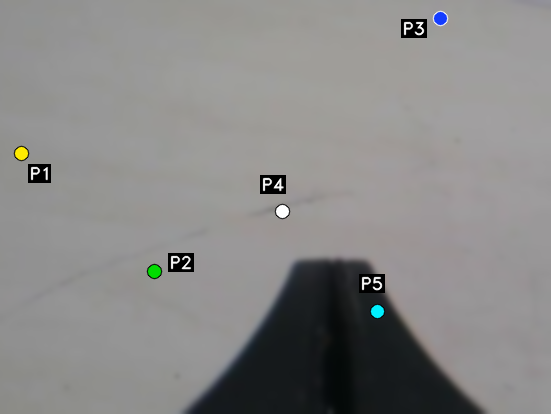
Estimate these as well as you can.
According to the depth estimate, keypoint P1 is 38 cm from the camera.
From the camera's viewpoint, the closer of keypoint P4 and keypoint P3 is keypoint P4.
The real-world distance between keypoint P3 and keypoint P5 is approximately 54 cm.
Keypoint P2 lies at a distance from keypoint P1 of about 11 cm.
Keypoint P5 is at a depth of 10 cm.
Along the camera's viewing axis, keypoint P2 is 33 cm out.
